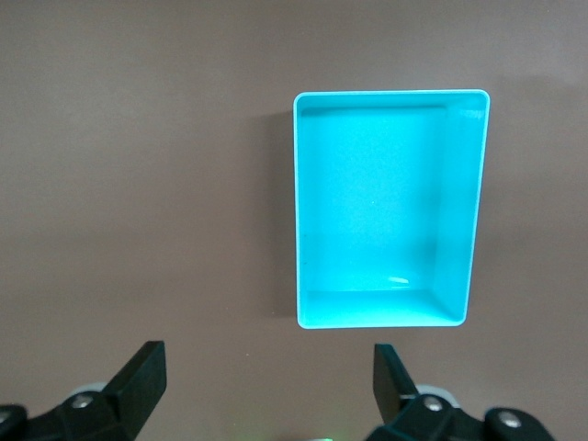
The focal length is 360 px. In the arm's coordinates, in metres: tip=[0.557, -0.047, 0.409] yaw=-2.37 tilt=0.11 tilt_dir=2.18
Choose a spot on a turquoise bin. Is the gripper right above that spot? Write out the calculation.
Turquoise bin: pixel (389, 161)
Spot straight below the gripper: (291, 203)
Offset right in the image ≈ 0.151 m
Offset up in the image ≈ 0.064 m
Image right, in the arm's axes = (cos(yaw), sin(yaw)) = (cos(-2.37), sin(-2.37)) = (-0.717, -0.697)
Image up, in the arm's axes = (-sin(yaw), cos(yaw)) = (0.697, -0.717)
Move = offset right × image right + offset up × image up = 0.151 × (-0.717, -0.697) + 0.064 × (0.697, -0.717) = (-0.064, -0.151) m
Goal = tip + move = (0.557, -0.047) + (-0.064, -0.151) = (0.493, -0.198) m
Length of the move = √((-0.064)² + (-0.151)²) = 0.164 m
Lined up (within 0.02 m)? 0.164 ≥ 0.02, so no
